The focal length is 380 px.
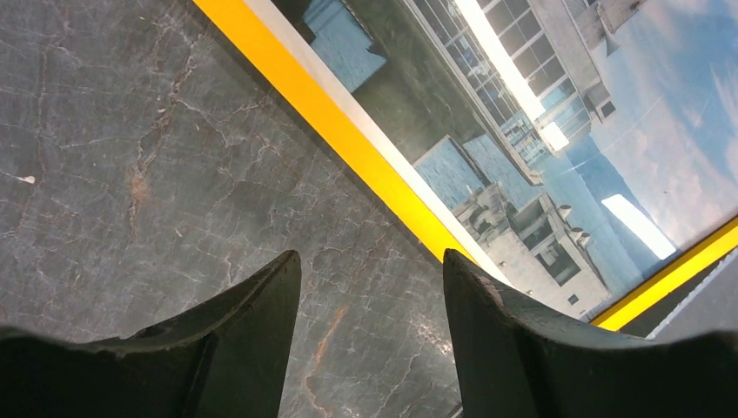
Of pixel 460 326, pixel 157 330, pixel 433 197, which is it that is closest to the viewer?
pixel 157 330

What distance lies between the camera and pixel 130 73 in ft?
0.716

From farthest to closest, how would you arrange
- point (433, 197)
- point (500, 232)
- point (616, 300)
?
1. point (616, 300)
2. point (500, 232)
3. point (433, 197)

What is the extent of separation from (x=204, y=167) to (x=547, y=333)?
23.1 cm

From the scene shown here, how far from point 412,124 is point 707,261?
34.9 centimetres

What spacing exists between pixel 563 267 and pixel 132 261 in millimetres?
344

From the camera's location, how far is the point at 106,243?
0.240 metres

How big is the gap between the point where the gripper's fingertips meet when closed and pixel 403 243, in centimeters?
15.0

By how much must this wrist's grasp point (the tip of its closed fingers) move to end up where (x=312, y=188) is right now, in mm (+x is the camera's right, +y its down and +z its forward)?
(-42, -34, 116)

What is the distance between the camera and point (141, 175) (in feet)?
0.770

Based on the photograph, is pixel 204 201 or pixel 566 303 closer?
pixel 204 201

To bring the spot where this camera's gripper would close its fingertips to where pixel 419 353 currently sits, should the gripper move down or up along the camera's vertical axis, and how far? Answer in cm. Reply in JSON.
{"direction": "down", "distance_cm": 10.8}

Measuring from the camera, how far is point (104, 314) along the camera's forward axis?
0.826 feet

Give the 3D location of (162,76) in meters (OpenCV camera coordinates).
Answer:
(-0.127, -0.080, 0.223)

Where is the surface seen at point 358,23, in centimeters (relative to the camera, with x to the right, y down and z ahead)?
(-1.1, -12.1, 24.2)

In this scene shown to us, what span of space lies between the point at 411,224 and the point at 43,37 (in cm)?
24.9

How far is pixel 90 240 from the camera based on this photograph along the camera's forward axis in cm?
23.7

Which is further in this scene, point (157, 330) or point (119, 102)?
point (119, 102)

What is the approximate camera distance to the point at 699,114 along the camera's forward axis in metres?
0.325

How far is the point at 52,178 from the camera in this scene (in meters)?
0.222

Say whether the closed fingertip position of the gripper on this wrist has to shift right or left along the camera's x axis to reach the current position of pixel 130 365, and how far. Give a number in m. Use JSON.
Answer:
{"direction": "left", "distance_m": 0.028}

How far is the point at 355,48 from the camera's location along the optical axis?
245 mm

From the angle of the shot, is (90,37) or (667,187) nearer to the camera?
(90,37)

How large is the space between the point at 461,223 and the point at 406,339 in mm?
111

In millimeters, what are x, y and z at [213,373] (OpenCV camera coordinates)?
(-29, 30, 68)

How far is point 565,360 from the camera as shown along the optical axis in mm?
54

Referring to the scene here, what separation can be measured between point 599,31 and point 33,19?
1.191 feet
